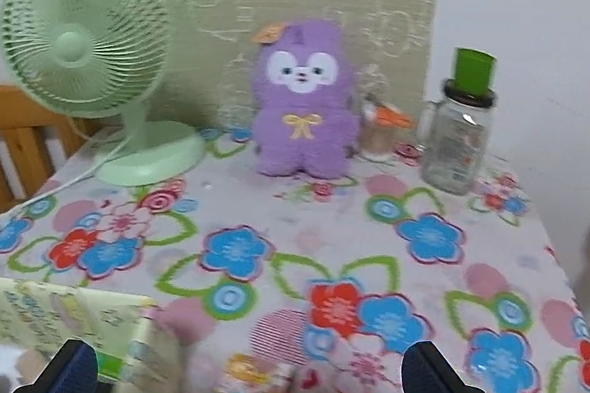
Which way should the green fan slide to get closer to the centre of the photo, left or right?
right
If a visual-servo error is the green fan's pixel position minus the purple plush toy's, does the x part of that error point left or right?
left
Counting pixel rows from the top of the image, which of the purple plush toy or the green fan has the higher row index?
the purple plush toy
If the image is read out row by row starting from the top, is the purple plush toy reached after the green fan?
yes
